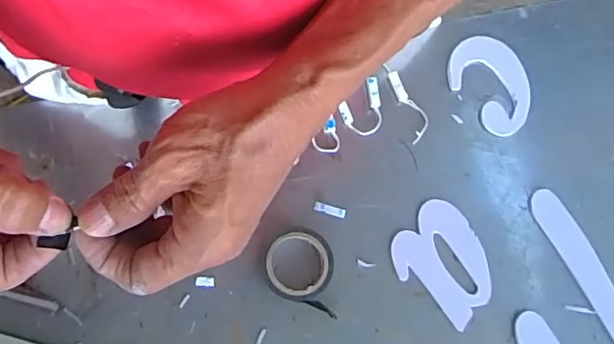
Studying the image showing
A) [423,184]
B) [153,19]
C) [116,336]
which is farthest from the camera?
[423,184]

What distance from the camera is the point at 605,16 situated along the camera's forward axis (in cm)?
52.9

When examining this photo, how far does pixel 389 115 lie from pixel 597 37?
205mm

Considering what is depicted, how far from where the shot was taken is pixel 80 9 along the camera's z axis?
0.258 metres

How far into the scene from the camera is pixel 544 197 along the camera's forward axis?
1.619 ft

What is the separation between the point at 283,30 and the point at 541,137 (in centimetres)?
30.5

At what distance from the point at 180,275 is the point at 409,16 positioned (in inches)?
6.53

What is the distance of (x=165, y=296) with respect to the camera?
0.447 meters

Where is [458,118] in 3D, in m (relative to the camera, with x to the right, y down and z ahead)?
(0.129, -0.046, 0.495)

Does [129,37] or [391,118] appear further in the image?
[391,118]

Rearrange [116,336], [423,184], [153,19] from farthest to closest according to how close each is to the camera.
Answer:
1. [423,184]
2. [116,336]
3. [153,19]

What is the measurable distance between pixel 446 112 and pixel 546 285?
162mm

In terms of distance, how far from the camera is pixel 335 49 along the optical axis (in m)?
0.268

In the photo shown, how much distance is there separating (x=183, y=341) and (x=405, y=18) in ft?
0.988

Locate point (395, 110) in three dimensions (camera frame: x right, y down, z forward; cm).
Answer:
(7.6, -5.3, 49.4)

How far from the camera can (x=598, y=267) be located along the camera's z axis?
1.586 feet

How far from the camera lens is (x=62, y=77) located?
1.342 ft

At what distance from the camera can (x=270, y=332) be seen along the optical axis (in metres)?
0.450

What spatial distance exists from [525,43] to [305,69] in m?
0.318

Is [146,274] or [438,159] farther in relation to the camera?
[438,159]

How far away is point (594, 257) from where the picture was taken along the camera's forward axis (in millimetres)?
485

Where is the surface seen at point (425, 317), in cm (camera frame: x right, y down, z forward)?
(9.4, 11.6, 46.6)
